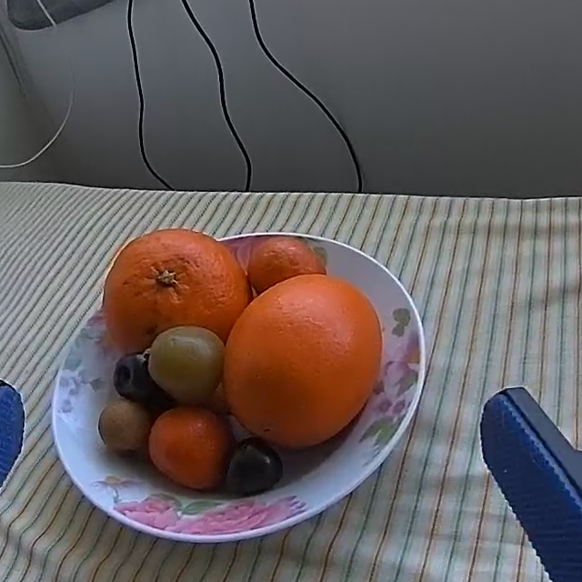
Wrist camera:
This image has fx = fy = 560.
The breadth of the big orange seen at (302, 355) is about 5.9 cm.
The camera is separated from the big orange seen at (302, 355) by 19.8 cm.
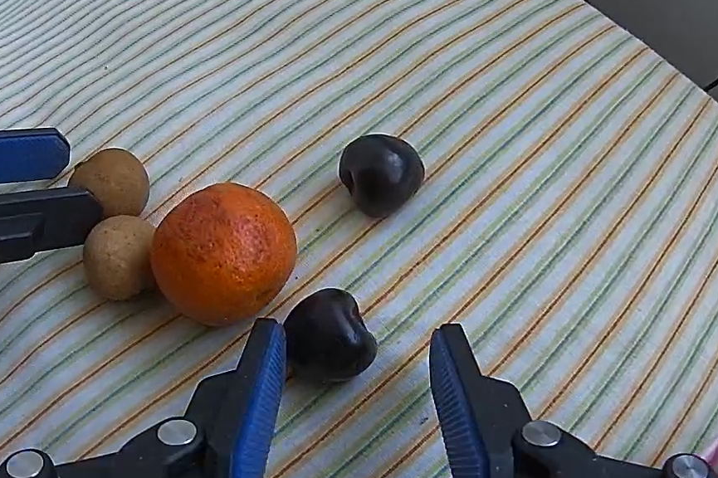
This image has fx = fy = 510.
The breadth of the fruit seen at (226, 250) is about 3.7 cm.
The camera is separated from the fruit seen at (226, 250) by 12.0 cm.
